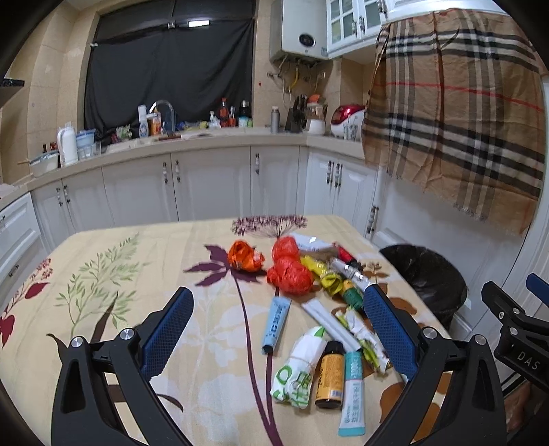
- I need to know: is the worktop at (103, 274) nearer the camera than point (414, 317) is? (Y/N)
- N.
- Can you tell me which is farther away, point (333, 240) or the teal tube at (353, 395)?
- In this photo, of point (333, 240) and the teal tube at (353, 395), the more distant one is point (333, 240).
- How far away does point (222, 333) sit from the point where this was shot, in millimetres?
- Point (222, 333) appears at a camera distance of 214 millimetres.
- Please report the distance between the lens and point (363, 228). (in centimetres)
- Point (363, 228) lies at roughly 85.2 centimetres from the camera.
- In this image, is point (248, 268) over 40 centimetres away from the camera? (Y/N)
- N.
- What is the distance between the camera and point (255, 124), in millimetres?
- Point (255, 124) sits 1550 millimetres from the camera.
